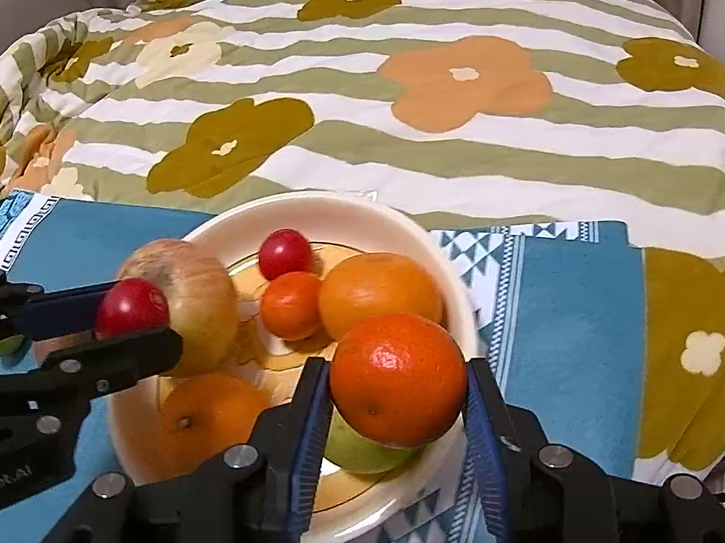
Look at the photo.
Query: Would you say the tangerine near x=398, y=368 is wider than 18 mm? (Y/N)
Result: Y
